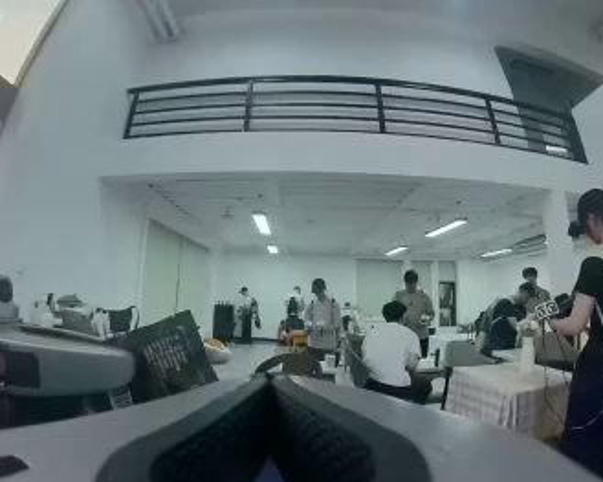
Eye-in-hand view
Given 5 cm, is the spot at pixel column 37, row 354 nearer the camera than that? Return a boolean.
false

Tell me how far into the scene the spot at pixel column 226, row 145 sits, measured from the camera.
287.3 cm

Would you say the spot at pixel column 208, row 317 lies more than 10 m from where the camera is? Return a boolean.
false

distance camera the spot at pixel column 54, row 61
188.6 cm

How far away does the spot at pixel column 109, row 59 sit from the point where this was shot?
264.7 cm

